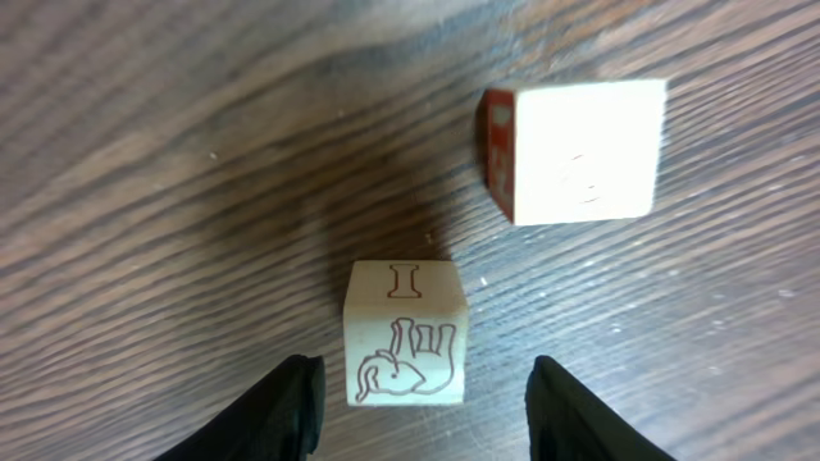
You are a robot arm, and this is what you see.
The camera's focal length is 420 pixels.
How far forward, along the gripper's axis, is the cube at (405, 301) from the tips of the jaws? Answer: Approximately 16 mm.
